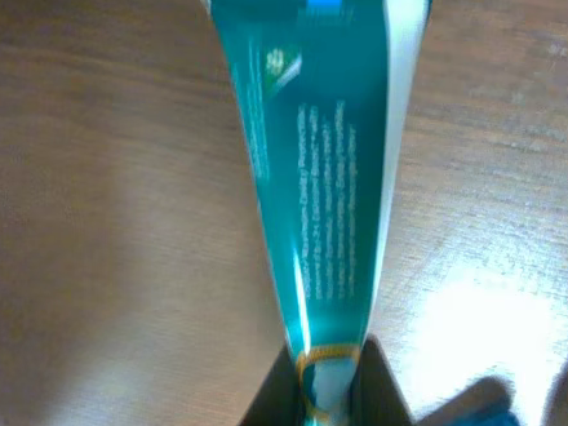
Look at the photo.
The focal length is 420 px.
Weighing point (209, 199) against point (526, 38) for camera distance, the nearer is point (526, 38).
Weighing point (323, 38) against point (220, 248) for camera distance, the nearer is point (323, 38).
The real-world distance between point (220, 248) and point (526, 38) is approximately 9.2 cm.
